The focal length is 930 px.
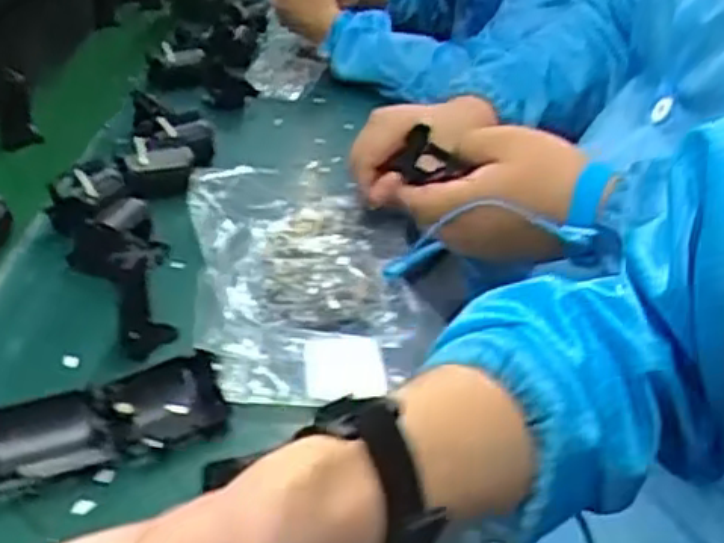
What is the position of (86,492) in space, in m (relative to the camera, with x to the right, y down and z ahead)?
(-0.151, 0.121, 0.502)

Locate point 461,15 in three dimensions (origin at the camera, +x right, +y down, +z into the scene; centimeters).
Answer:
(14.5, -37.3, 138.2)

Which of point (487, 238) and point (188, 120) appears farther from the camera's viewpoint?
point (188, 120)

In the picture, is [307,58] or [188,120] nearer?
[188,120]

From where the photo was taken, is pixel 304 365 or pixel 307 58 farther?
pixel 307 58

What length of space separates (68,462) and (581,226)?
0.358 meters

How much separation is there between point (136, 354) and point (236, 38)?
0.737 meters

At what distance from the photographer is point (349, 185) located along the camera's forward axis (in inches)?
33.44

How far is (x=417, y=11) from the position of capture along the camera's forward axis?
1.485 meters

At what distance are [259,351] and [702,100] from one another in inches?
14.54

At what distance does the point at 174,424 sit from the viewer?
550 millimetres

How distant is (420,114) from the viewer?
824mm

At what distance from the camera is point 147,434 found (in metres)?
0.537

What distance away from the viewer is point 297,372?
23.90 inches

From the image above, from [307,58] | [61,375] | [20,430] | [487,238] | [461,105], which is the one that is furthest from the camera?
[307,58]

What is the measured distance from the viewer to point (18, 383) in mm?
581

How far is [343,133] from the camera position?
3.400 feet

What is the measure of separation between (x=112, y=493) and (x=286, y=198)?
0.384m

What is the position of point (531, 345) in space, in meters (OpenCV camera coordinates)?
(0.070, 0.031, 0.390)

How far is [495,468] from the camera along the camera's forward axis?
37.0cm

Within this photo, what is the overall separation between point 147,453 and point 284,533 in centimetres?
26.7

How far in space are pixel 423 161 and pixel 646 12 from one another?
0.279m

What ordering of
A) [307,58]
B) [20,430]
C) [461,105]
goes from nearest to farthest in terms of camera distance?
[20,430] < [461,105] < [307,58]
